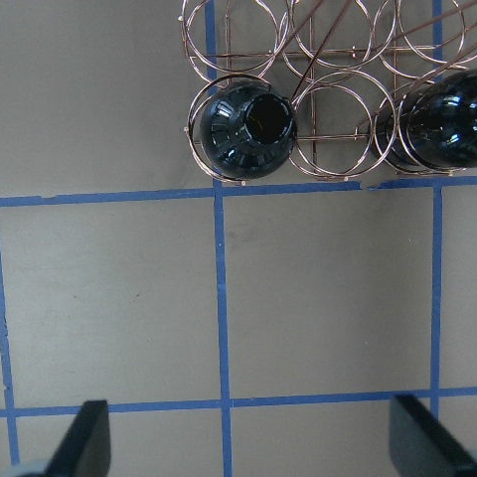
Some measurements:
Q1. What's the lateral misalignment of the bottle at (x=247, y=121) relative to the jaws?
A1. Right by 0.006 m.

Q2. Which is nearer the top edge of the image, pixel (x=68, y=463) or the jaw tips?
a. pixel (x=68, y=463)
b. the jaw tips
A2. b.

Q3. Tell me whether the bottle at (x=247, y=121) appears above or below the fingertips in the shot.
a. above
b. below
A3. a.

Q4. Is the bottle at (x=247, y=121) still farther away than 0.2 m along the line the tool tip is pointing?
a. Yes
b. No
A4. b.

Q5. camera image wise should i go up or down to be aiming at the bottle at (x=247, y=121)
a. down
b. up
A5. b.

